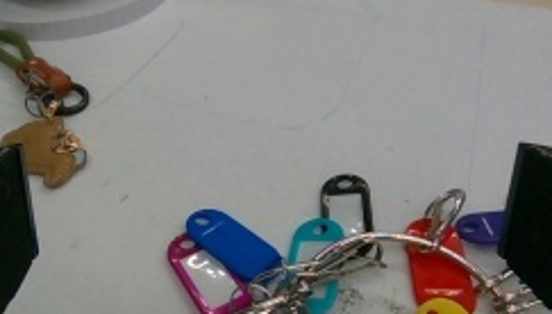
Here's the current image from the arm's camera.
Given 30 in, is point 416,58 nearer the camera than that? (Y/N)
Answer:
Y
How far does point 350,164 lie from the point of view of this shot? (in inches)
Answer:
around 10.0 in
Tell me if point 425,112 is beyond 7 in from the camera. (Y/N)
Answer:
Y
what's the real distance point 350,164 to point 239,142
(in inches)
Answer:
around 2.3 in
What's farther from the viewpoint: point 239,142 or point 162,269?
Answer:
point 239,142
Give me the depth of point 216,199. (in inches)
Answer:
around 9.2 in
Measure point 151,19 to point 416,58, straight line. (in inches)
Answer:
around 7.6 in
